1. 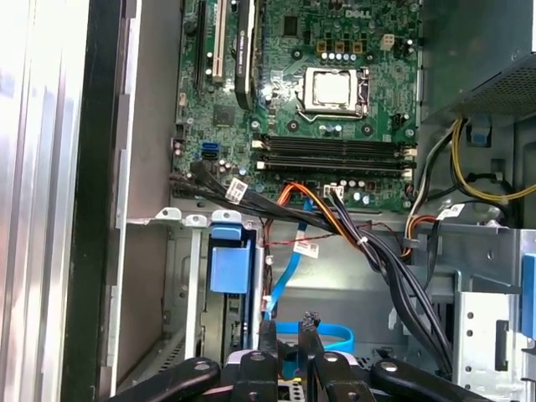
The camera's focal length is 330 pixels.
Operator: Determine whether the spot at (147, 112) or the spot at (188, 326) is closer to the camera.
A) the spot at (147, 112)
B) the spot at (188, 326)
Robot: B)
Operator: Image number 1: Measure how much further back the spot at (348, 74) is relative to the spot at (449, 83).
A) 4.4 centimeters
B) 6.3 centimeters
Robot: A)
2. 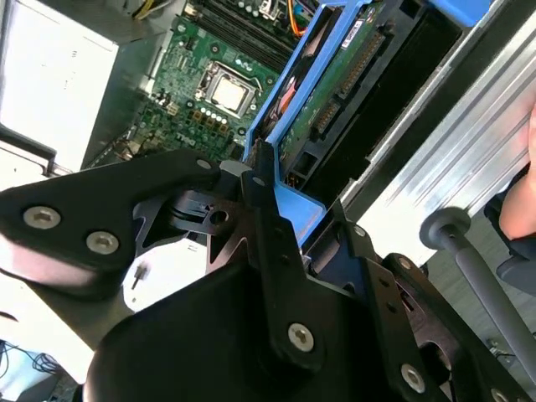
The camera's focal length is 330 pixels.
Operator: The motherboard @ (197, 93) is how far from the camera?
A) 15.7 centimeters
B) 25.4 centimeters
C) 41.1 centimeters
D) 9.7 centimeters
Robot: C)
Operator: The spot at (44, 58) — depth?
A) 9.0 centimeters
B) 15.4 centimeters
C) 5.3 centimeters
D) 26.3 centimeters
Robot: D)
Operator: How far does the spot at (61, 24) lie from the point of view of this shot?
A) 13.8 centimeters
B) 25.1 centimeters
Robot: B)
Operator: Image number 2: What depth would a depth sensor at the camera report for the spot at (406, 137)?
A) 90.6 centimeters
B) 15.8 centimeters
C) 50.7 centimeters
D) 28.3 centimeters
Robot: D)
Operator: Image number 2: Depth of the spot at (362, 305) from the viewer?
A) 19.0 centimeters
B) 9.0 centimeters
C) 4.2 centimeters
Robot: B)
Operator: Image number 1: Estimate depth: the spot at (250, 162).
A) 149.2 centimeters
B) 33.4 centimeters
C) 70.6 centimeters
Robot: B)
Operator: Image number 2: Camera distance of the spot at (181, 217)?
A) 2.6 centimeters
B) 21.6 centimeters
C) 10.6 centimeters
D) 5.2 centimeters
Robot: C)
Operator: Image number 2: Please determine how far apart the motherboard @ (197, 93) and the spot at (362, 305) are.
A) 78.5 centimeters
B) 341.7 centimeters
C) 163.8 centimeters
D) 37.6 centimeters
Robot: D)
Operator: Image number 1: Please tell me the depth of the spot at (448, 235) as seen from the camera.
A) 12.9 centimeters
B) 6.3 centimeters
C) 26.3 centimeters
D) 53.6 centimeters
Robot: C)
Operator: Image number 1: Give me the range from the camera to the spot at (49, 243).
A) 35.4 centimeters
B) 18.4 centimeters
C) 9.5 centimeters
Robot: A)
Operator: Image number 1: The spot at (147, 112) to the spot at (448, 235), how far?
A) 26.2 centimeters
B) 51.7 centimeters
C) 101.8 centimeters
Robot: A)
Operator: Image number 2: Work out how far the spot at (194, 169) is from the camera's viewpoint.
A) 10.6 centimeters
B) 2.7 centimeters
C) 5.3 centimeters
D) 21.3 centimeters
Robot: A)
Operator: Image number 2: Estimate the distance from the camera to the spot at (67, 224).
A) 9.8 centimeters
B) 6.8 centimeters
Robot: B)
